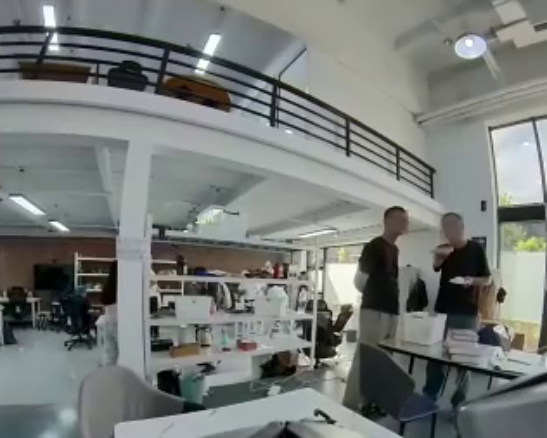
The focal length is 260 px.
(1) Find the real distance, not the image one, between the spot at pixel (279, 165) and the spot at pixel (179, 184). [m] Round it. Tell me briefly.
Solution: About 1.8 m, straight-line.
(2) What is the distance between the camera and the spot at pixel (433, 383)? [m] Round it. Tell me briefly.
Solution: About 1.8 m.
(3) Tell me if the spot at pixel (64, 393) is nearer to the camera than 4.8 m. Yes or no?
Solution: yes
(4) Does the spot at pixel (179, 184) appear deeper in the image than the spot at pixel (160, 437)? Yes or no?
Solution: yes
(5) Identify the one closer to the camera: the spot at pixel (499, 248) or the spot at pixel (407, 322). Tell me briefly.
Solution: I'd say the spot at pixel (407, 322).
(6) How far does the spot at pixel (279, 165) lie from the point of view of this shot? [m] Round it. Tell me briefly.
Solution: About 3.0 m.
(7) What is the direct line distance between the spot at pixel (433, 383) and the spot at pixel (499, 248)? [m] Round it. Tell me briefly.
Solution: It's about 3.7 m.
